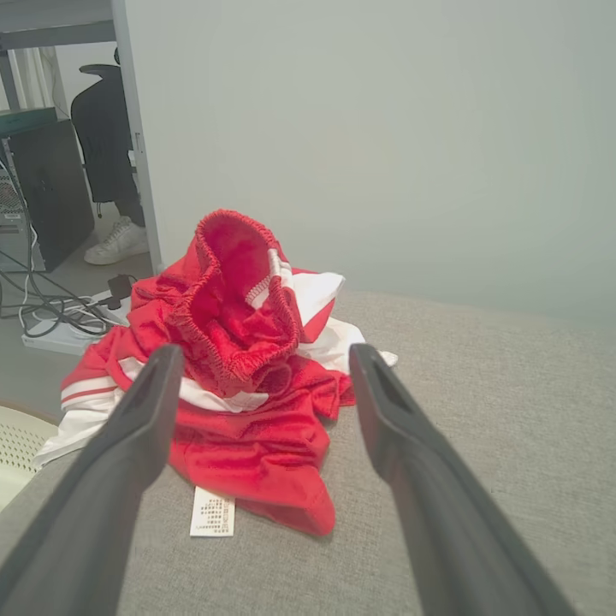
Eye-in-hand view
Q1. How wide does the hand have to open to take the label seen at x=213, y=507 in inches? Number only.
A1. 1.0

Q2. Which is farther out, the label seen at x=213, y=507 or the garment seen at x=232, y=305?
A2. garment

